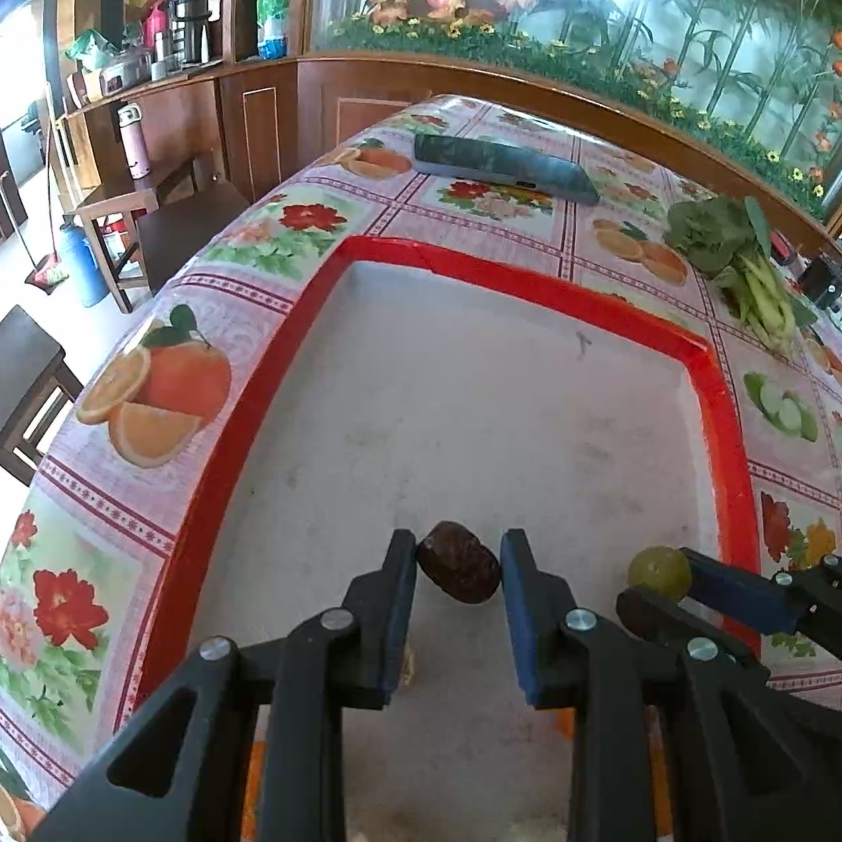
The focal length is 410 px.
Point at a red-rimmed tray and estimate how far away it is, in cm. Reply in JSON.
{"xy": [724, 405], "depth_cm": 17.0}
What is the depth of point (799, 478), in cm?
19.4
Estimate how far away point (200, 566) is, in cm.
10.7
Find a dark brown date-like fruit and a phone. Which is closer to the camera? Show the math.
Dark brown date-like fruit: pixel (460, 572), depth ≈ 11.6 cm
Phone: pixel (505, 169), depth ≈ 28.5 cm
Comparison: 11.6 < 28.5
Closer: dark brown date-like fruit
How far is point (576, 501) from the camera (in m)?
0.16
